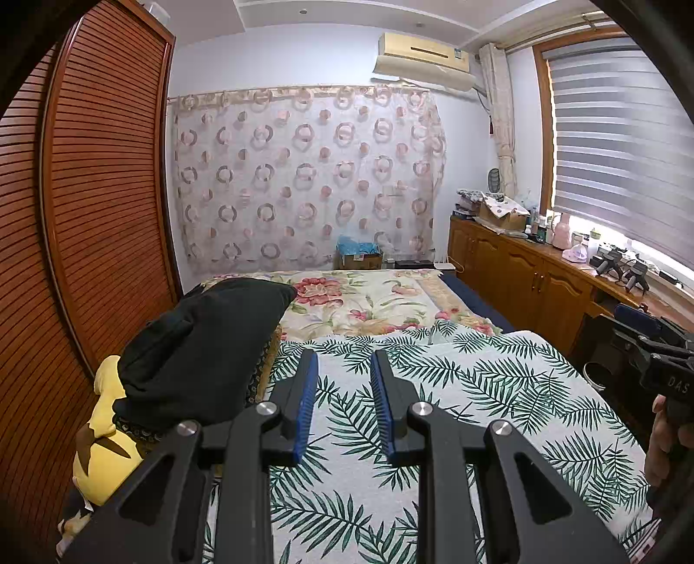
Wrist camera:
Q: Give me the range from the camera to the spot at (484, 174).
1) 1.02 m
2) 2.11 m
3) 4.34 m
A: 2) 2.11 m
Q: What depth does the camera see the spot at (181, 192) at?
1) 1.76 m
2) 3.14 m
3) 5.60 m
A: 1) 1.76 m
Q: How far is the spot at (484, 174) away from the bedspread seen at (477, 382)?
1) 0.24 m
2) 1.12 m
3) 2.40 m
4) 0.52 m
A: 3) 2.40 m
